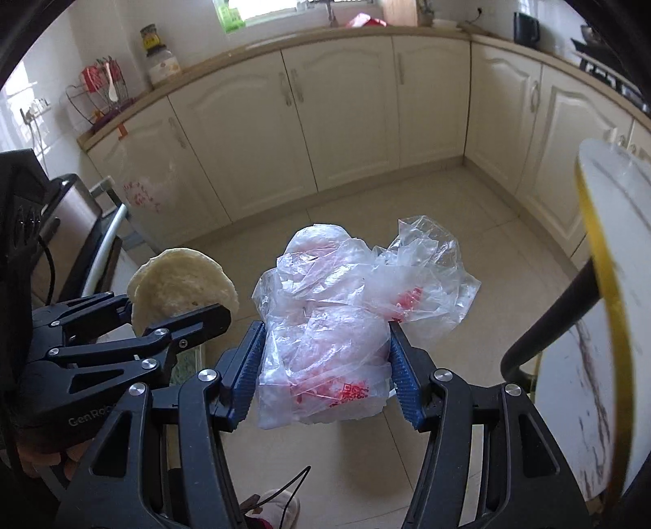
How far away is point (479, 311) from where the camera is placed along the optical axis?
2.376 ft

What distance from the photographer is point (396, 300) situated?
0.407ft

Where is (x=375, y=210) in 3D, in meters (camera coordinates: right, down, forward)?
(0.240, -0.238, 1.122)

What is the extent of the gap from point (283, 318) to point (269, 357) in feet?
0.067

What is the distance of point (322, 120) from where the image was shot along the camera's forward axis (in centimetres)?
86.4

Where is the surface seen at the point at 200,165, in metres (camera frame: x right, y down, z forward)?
(-0.484, -0.382, 0.855)

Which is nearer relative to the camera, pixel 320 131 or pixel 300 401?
pixel 300 401

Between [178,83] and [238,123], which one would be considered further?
[238,123]

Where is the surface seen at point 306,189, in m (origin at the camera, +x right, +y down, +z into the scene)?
(-0.075, -0.332, 1.113)

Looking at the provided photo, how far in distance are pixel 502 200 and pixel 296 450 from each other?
136.1 centimetres

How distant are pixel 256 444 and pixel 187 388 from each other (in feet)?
2.497

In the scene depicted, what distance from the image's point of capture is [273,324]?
115mm

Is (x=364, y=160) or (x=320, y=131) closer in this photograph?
(x=320, y=131)

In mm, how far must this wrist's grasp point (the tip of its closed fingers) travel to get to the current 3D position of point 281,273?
38

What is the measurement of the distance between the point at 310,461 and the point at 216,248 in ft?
3.303

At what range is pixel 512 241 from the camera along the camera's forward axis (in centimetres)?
85.7

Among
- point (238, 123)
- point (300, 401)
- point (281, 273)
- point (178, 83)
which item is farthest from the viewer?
point (238, 123)

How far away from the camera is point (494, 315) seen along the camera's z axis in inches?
27.46

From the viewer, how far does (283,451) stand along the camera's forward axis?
0.579 meters

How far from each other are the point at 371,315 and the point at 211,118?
92.1 centimetres

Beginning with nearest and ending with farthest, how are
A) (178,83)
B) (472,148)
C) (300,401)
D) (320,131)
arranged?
(300,401)
(178,83)
(320,131)
(472,148)

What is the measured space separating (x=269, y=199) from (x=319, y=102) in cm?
48.7

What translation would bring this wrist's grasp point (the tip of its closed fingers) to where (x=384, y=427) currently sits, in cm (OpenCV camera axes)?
(17.2, 43.2, 45.4)

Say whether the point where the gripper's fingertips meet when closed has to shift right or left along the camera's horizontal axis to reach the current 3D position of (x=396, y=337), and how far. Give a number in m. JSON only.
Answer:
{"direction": "right", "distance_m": 0.030}

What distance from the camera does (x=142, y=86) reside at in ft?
2.482

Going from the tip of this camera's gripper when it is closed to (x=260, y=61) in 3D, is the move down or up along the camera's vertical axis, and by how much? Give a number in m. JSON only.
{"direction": "up", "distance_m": 0.703}

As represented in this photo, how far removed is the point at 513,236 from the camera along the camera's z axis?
870mm
